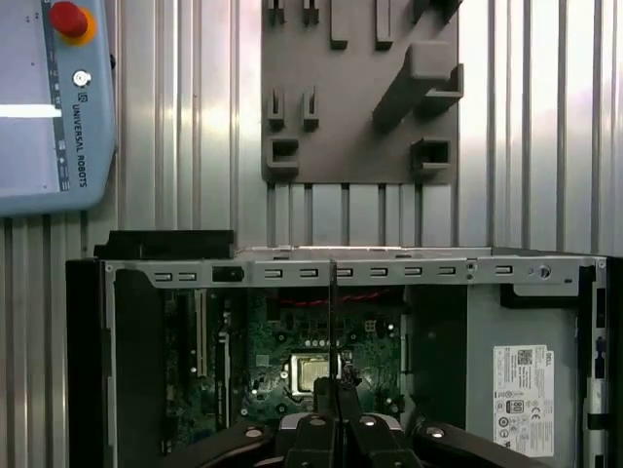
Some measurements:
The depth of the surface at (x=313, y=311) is 0.40 m.
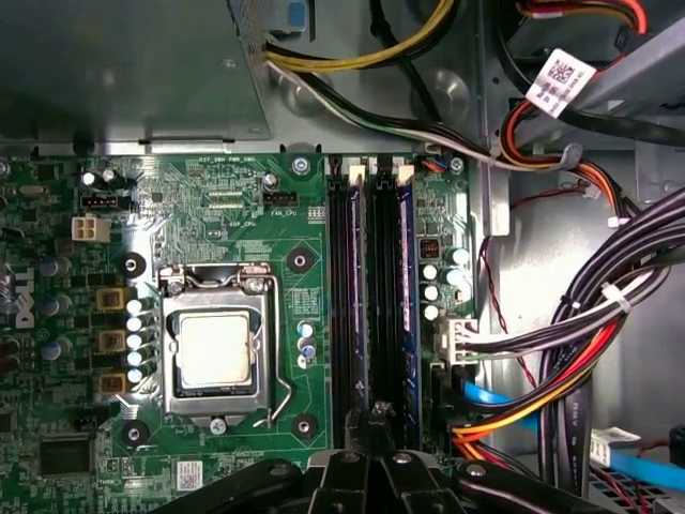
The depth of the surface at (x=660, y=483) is 0.16 m.
